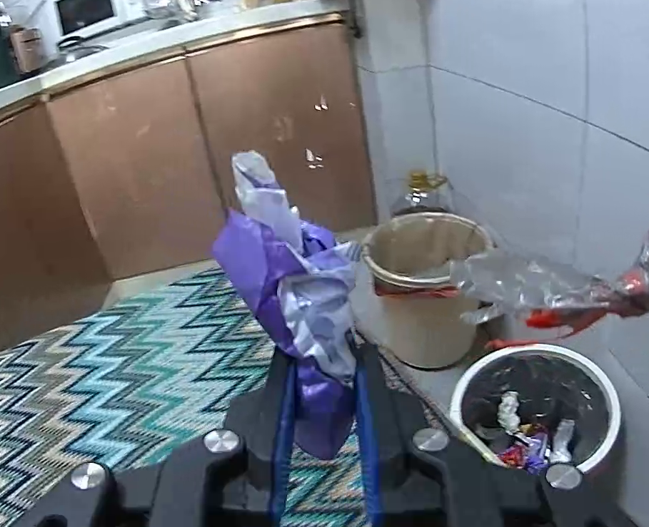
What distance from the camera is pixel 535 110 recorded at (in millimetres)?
604

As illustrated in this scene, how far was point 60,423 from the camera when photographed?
14.63 inches

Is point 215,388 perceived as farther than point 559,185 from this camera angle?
No

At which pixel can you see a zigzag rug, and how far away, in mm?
(83, 404), 392 mm

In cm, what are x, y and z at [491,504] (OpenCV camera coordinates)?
(2.8, 4.1, 6.3)

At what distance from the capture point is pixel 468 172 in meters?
0.94

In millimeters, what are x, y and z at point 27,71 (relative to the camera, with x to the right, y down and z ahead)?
(-912, -574, 1019)

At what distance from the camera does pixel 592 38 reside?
1.360 feet

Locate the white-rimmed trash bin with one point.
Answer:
(598, 379)

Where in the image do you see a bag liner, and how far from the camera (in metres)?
[535,403], 0.642 metres

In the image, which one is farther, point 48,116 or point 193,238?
point 193,238

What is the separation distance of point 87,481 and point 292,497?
265mm

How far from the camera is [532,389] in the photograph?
63.7 centimetres

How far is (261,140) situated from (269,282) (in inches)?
46.00

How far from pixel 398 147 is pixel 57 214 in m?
0.96

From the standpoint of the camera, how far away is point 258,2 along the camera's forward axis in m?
1.40

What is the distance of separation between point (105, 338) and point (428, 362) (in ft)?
2.32

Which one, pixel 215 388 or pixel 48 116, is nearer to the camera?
pixel 215 388

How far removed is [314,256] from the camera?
116mm

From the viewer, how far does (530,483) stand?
0.229 ft
